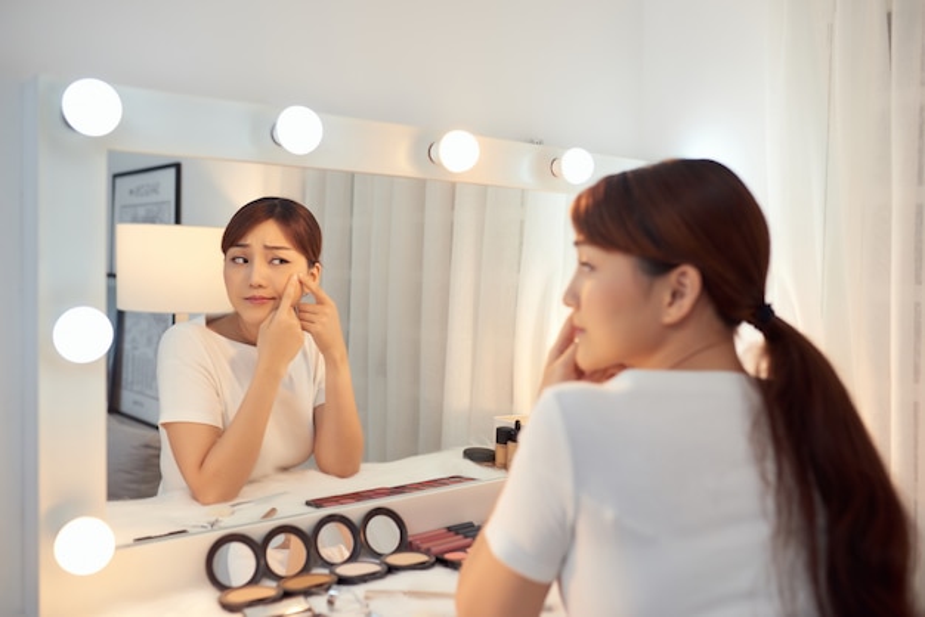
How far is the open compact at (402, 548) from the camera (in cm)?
146.4
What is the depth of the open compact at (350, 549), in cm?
141.5
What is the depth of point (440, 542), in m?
1.48
